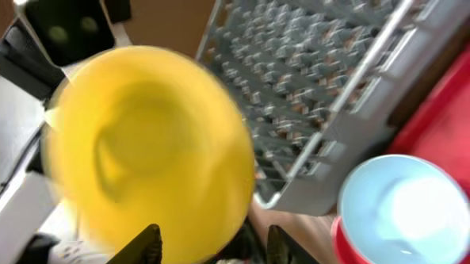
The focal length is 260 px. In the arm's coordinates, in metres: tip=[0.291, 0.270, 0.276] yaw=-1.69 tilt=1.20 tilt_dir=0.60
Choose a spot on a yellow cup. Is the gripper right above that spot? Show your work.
Yellow cup: at (150, 147)
Where the gripper would land: right of the image
Gap right in the image ~ -0.038 m
Gap up in the image ~ 0.043 m
Image right, in the arm's axes = (cos(yaw), sin(yaw)) = (cos(-1.69), sin(-1.69)) = (-0.119, -0.993)
Image up, in the arm's axes = (-sin(yaw), cos(yaw)) = (0.993, -0.119)
Move = gap right * image right + gap up * image up = -0.038 * (-0.119, -0.993) + 0.043 * (0.993, -0.119) = (0.047, 0.033) m
Target = tip + move = (0.291, 0.270) + (0.047, 0.033) = (0.338, 0.303) m
Distance to move = sqrt(0.047**2 + 0.033**2) = 0.057 m
Lined up (within 0.02 m)? 0.057 >= 0.02, so no
